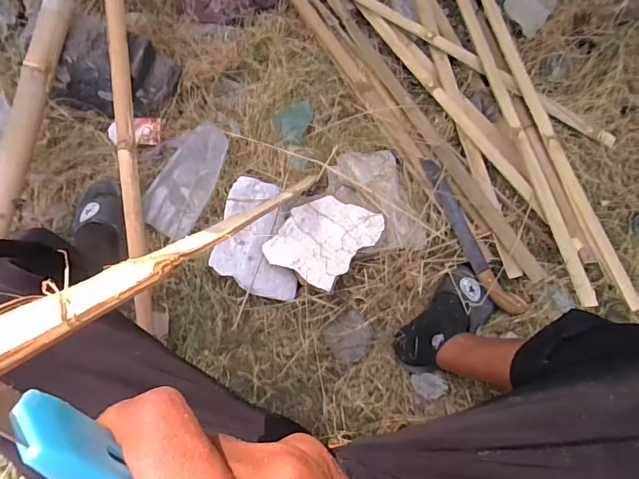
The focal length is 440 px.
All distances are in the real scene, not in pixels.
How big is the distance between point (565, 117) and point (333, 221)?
542 millimetres

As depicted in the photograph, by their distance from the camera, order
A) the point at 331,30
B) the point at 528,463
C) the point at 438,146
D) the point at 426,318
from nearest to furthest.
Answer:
the point at 528,463 → the point at 426,318 → the point at 438,146 → the point at 331,30

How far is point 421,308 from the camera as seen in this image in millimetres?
821

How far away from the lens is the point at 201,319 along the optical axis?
0.788 metres

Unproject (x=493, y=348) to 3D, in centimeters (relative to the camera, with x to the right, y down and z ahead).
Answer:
(24.0, 15.0, 59.8)

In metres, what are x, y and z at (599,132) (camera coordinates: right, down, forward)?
(0.550, -0.209, 0.851)

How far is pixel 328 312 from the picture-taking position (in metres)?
0.777

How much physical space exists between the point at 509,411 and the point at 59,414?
47.5cm

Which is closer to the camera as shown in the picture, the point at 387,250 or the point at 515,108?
the point at 387,250

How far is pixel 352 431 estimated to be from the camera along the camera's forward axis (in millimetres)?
688

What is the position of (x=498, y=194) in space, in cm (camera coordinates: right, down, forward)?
(33.8, -8.4, 82.0)

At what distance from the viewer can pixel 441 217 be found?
787 mm

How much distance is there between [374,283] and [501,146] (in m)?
0.374

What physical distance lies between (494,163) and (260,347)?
1.849ft

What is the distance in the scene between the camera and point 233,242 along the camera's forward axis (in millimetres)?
738

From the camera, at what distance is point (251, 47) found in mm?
905

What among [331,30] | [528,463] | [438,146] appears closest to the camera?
[528,463]

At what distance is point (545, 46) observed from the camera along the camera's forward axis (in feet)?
2.967

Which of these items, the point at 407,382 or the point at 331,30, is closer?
the point at 407,382

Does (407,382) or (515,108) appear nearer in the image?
(407,382)

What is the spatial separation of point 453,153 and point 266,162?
0.362 m

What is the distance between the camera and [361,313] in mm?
762

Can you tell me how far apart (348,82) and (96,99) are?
487 millimetres
